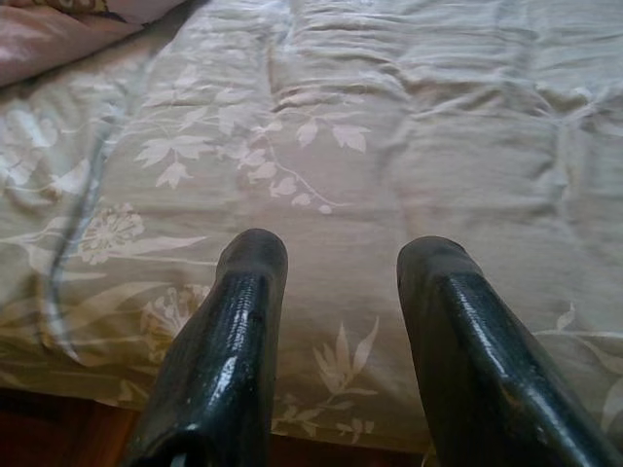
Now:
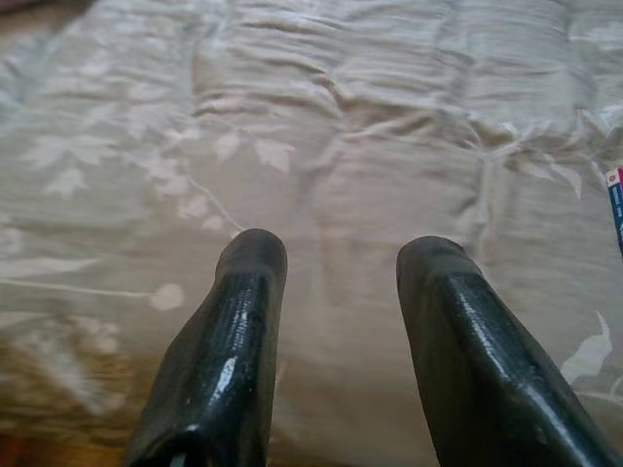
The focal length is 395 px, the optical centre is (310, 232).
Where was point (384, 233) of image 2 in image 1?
[462, 199]
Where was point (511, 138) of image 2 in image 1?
[585, 101]
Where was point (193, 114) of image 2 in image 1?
[273, 110]
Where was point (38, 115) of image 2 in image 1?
[145, 122]
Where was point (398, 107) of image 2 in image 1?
[464, 85]
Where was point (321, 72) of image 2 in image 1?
[386, 62]
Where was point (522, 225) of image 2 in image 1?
[605, 182]
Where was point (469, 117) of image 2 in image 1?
[538, 87]
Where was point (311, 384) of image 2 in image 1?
[405, 338]
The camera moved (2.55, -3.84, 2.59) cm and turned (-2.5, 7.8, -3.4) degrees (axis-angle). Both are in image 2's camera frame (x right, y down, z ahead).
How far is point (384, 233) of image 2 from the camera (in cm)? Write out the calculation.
In image 1: (462, 199)
Lens distortion: small
With the camera's turn undone = (462, 199) rotated by (2.5, -7.8, 3.4) degrees = (406, 190)
Shift in y = 190 − 233 = -43 px
Pixels from centre = 190 − 232 = -42 px
Depth = (focal length × move down − pixels from centre × move ahead) / shift = (395 × (-3.84) − (-42) × 2.59) / (-43) = (-1516.8 − (-108.78)) / (-43) = -1408.02 / (-43) = 32.7 cm
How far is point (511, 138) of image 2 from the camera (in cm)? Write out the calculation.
In image 1: (585, 101)
Lens distortion: small
With the camera's turn undone = (585, 101) rotated by (2.5, -7.8, 3.4) degrees = (522, 107)
Shift in y = 107 − 138 = -31 px
Pixels from centre = 107 − 232 = -125 px
Depth = (focal length × move down − pixels from centre × move ahead) / shift = (395 × (-3.84) − (-125) × 2.59) / (-31) = (-1516.8 − (-323.75)) / (-31) = -1193.05 / (-31) = 38.5 cm
